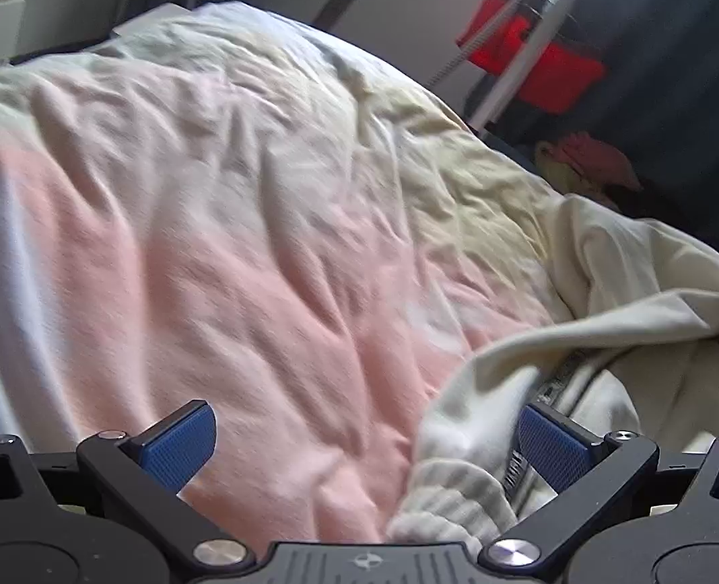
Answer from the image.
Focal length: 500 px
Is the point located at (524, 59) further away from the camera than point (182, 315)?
Yes
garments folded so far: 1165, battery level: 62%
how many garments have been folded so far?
1165 garments
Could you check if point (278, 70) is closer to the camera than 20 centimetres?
No
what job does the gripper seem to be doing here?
it looks like it's about to pick up or tidy the cream garment.
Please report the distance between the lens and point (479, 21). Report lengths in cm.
113.4 centimetres
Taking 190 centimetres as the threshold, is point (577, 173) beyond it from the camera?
No
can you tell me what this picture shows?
a gripper with blue finger pads is held over rumpled pastel bedding, with a cream piece of clothing on the right and some red fabric in the dim background.
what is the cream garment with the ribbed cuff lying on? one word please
bed
